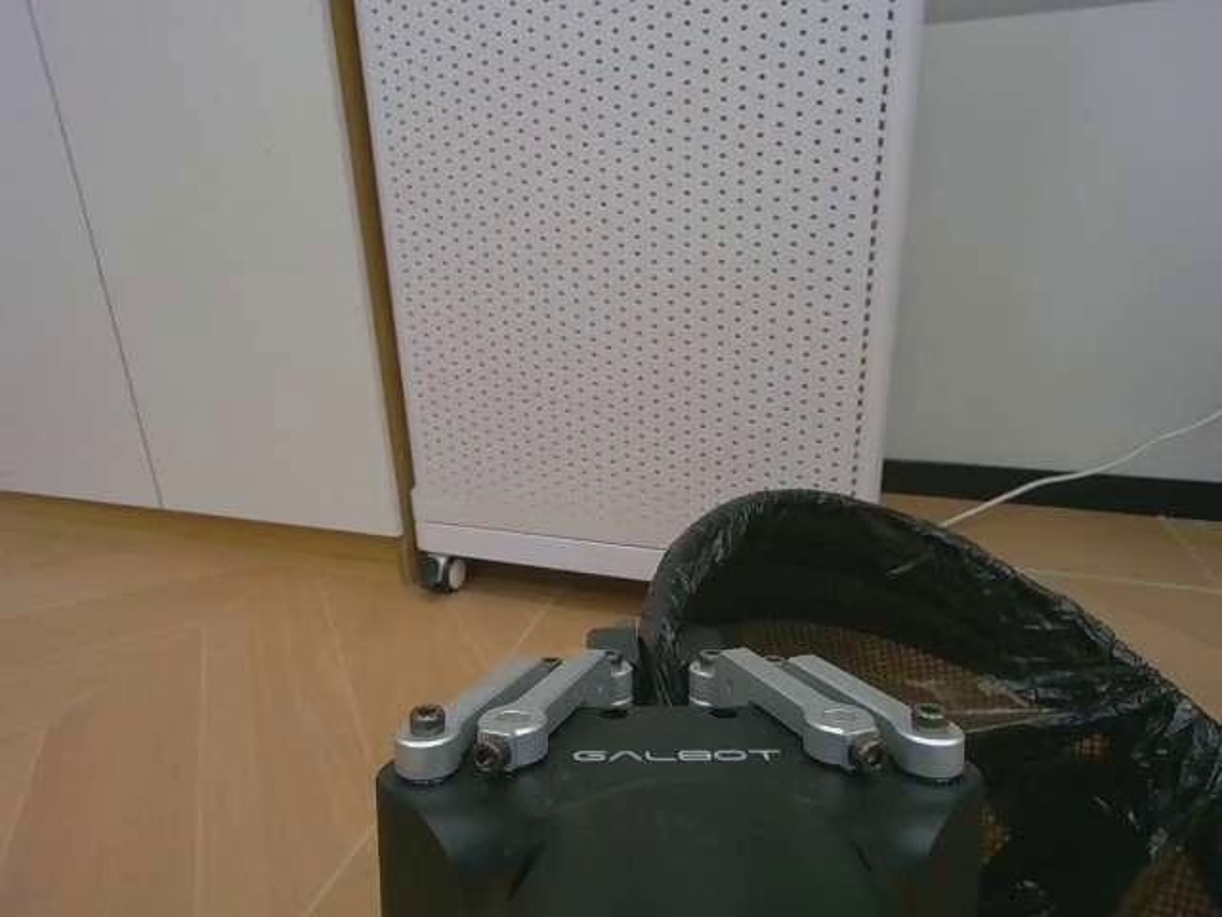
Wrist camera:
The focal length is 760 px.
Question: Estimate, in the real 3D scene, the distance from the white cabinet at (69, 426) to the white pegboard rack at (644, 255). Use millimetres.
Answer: 885

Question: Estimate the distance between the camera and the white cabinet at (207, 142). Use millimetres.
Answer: 843

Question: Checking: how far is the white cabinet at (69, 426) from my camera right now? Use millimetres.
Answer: 1067

